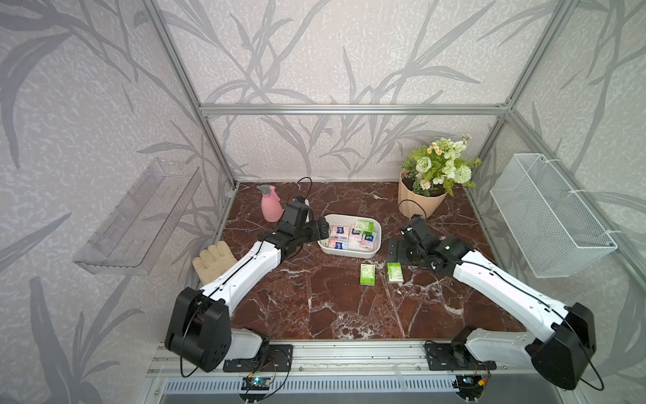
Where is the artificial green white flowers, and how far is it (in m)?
(430, 166), 0.897 m
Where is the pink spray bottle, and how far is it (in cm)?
(272, 210), 104.7 cm
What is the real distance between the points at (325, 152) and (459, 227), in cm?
67.6
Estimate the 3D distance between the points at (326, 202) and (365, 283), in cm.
42.1
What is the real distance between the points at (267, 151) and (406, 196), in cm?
65.2
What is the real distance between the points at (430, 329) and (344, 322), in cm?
27.9
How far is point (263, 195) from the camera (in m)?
0.988
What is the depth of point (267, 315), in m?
0.833
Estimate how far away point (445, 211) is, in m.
1.118
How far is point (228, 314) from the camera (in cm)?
43.4
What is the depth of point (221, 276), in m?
0.480
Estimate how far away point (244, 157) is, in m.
1.156
